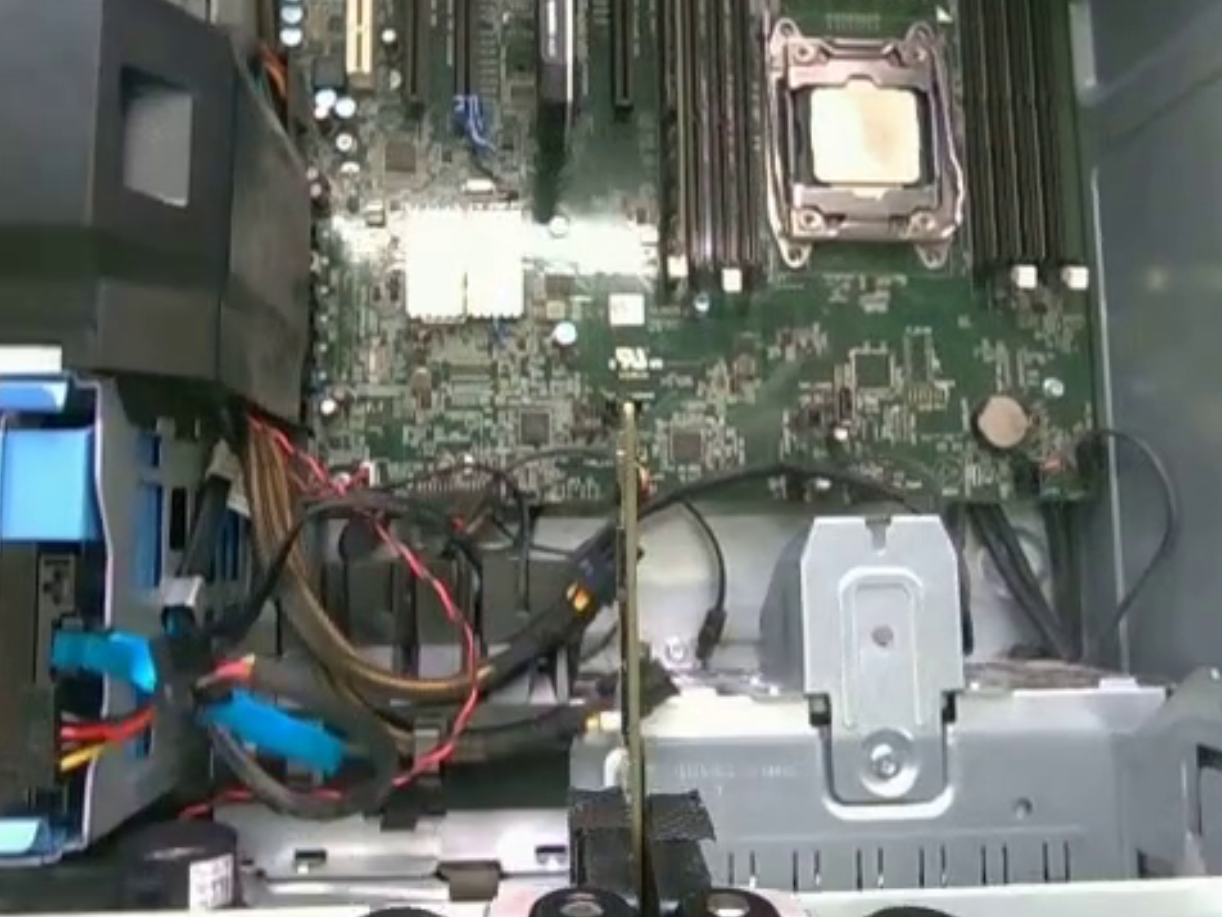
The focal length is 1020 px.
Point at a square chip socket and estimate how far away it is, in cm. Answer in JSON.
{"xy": [863, 147], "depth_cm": 40.0}
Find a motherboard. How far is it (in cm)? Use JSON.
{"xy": [686, 114], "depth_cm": 40.2}
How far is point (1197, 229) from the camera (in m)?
0.343
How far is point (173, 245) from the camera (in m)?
0.258
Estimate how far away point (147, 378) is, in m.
0.258
